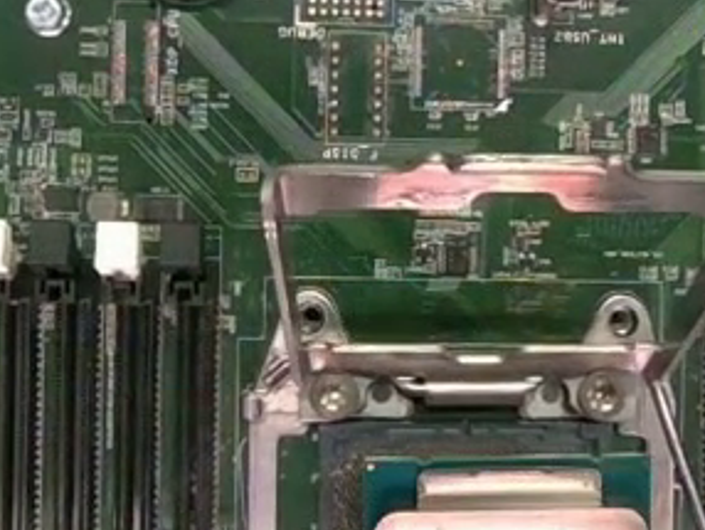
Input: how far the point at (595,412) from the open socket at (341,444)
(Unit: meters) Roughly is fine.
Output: The Euclidean distance from the point at (595,412) to the open socket at (341,444) measures 0.05 meters.
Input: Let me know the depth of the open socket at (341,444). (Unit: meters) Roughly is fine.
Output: The depth of the open socket at (341,444) is 0.17 meters.
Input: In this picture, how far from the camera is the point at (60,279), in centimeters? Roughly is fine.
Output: Along the camera's viewing axis, the point at (60,279) is 17 centimeters out.
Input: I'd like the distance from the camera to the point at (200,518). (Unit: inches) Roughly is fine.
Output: From where the picture was taken, the point at (200,518) is about 7 inches away.
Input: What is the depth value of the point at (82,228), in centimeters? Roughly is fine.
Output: The point at (82,228) has a depth from the camera of 18 centimeters.
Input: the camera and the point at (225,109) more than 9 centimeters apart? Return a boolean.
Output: true
